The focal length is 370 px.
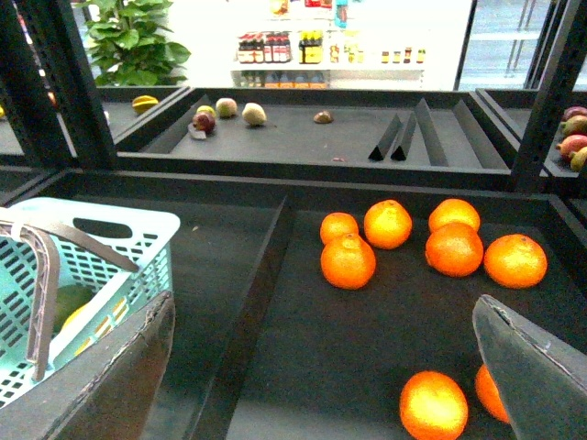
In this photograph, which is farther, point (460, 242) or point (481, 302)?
point (460, 242)

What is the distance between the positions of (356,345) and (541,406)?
0.520 metres

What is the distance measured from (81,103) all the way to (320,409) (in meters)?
0.876

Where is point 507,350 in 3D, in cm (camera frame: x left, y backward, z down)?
(-5.1, -8.6, 3.0)

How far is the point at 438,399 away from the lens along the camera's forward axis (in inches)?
16.26

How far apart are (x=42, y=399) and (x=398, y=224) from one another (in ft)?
2.270

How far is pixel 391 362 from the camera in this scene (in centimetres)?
54.3

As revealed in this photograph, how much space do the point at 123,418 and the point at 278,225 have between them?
2.158ft

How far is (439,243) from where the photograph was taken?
0.653 m

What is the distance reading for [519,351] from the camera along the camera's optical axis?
0.082m

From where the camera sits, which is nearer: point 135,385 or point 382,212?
point 135,385

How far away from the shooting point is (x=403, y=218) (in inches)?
28.24

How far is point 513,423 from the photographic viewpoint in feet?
0.280

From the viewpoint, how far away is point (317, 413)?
0.488 meters

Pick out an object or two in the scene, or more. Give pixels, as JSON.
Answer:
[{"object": "basket", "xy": [138, 230]}]

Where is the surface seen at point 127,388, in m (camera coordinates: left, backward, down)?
(0.035, -0.076, 0.035)

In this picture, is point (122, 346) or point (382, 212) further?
point (382, 212)

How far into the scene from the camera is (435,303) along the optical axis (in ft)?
2.042
